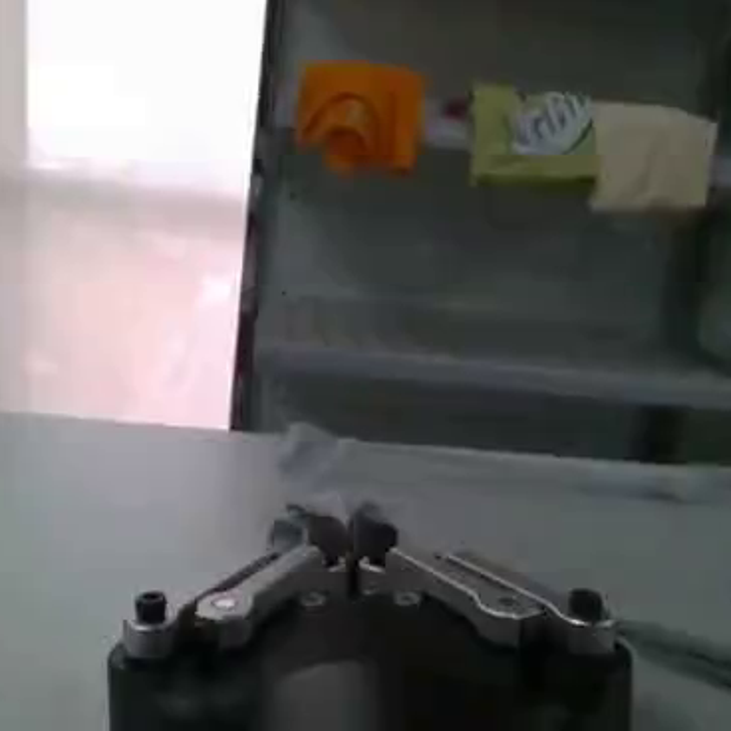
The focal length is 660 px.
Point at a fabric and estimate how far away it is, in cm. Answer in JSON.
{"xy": [360, 98], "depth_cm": 93.9}
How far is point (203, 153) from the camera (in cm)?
149.9
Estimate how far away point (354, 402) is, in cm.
144.3
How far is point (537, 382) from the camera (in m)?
1.07
